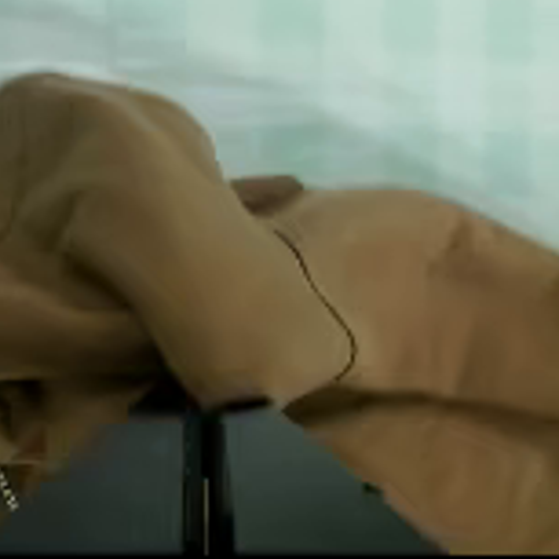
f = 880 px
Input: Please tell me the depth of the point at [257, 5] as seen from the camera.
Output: The range from the camera to the point at [257, 5] is 39.0 cm.
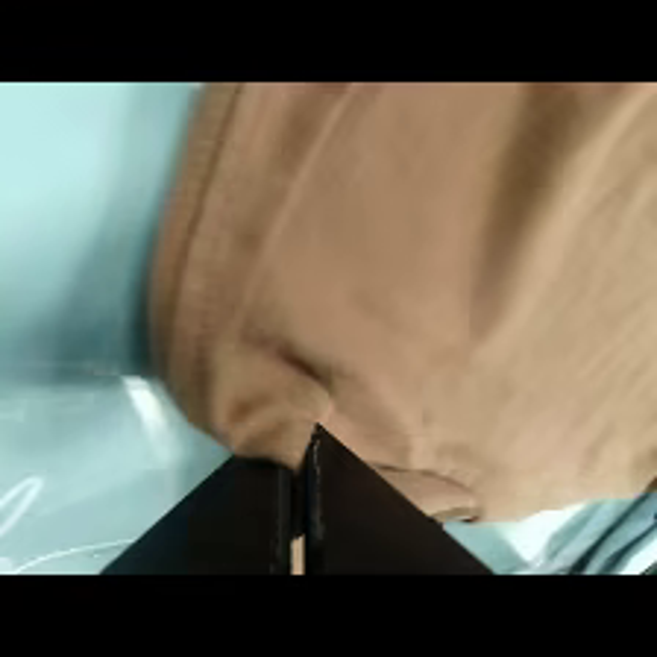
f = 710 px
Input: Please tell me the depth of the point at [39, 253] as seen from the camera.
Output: The range from the camera to the point at [39, 253] is 12.0 cm.
